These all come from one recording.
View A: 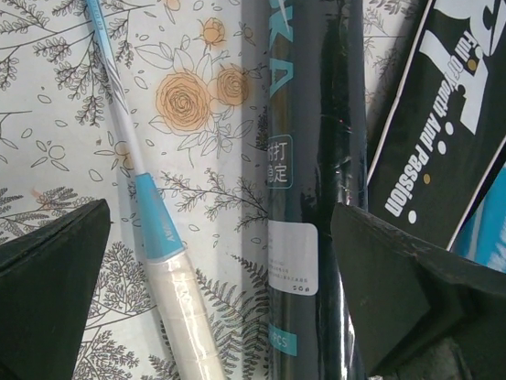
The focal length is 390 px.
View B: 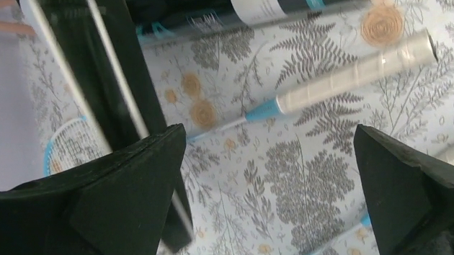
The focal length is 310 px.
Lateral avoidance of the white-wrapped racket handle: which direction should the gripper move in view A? right
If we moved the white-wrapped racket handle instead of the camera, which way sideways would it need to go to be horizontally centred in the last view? left
